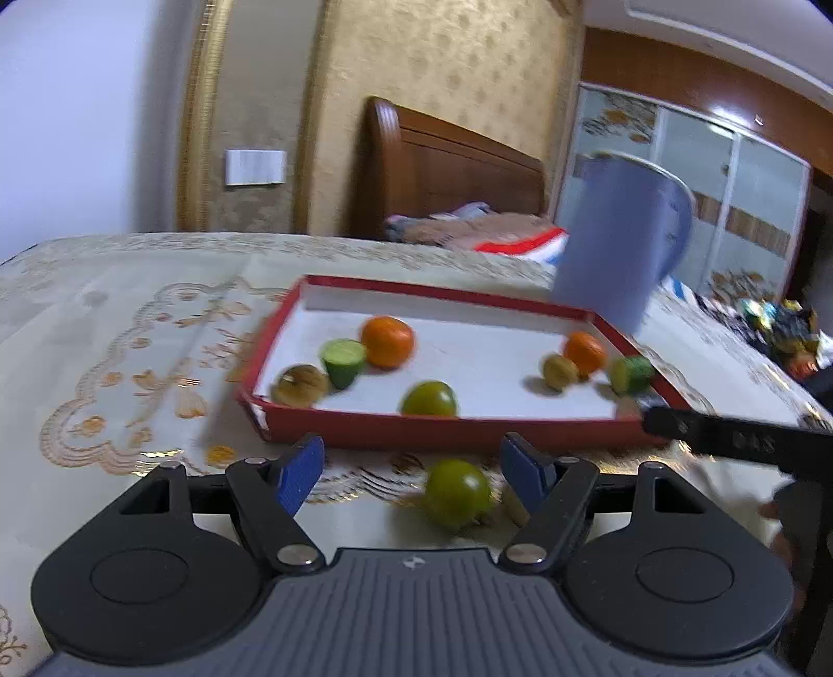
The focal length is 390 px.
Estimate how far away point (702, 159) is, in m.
2.485
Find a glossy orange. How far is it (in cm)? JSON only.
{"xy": [386, 337], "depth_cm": 28.6}
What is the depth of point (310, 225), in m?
1.134
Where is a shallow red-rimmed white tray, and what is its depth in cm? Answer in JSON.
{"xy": [484, 344], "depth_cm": 35.9}
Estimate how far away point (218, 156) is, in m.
0.755
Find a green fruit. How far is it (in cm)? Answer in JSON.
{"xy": [458, 492], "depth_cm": 16.9}
